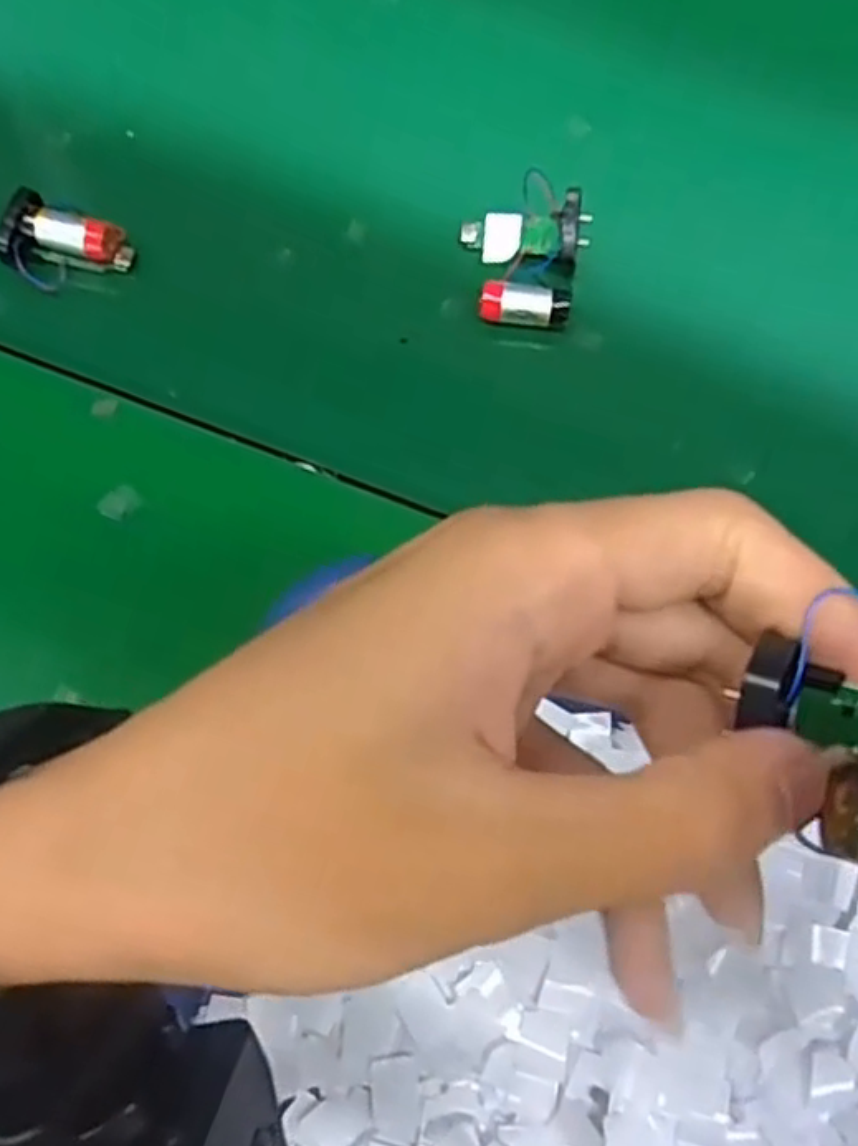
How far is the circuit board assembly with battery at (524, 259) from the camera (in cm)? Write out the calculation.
Opposite edges: (564, 192), (564, 327)
True size ~ 5.7 cm
Apparent size = 327 - 192 = 135 px
Focal length ~ 950 px
Depth = focal length * true size / apparent size = 950 * 5.7 / 135 = 40.1 cm
